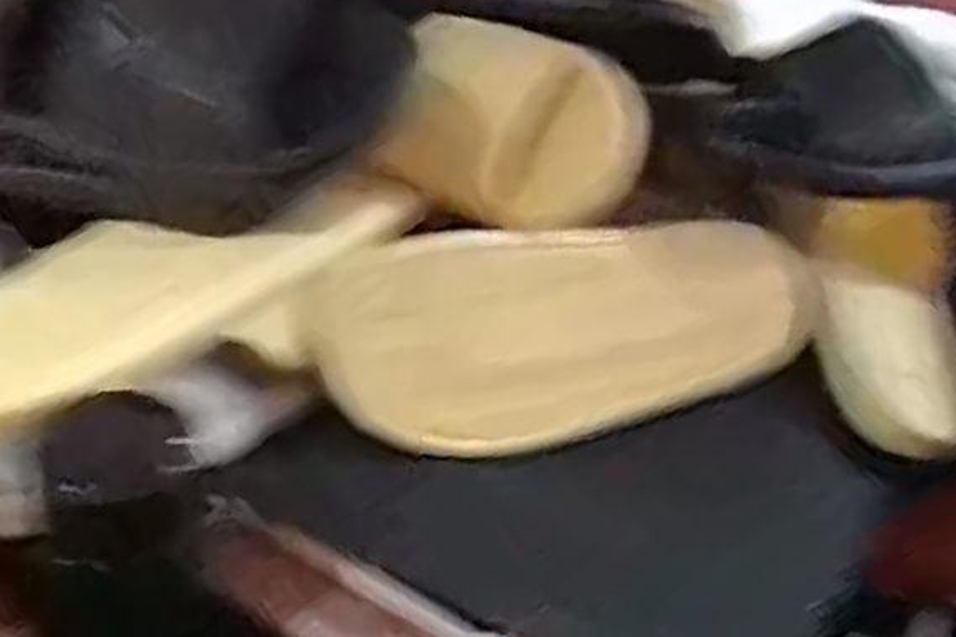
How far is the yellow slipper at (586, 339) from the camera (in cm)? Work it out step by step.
Edges: (306, 349), (814, 326)
True size across the view: about 26.1 cm
Size in pixels = sqrt((814 - 306)^2 + (349 - 326)^2) = 509 px
Focal length: about 1140 px
Depth = focal length * true size / size in pixels = 1140 * 26.1 / 509 = 58.5 cm
